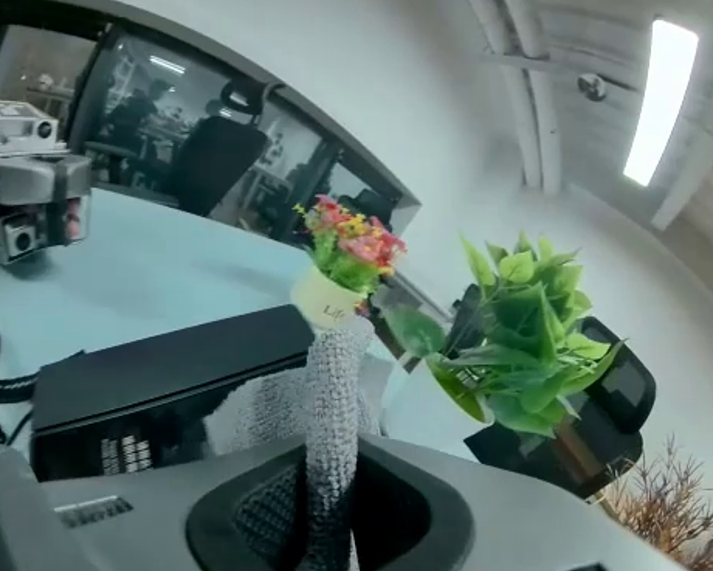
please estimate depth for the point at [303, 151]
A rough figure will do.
74 in
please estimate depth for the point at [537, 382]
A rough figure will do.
7 in
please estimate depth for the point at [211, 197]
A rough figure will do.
32 in
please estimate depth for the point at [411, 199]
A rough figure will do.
106 in
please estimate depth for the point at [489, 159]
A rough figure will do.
116 in
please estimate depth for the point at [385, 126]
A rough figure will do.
77 in
